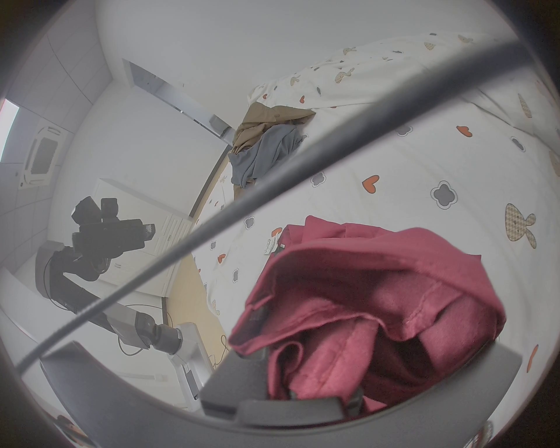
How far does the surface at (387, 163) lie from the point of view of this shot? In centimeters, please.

Approximately 26.1 cm.

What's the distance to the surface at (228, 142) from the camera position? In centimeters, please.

Roughly 307.9 cm.

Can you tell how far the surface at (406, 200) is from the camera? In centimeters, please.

I'd say 21.5 cm.

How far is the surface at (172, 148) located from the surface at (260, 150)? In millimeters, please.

That's roughly 3049 mm.

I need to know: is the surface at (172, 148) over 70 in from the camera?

yes

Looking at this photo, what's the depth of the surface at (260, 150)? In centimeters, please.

Close to 49.3 cm.

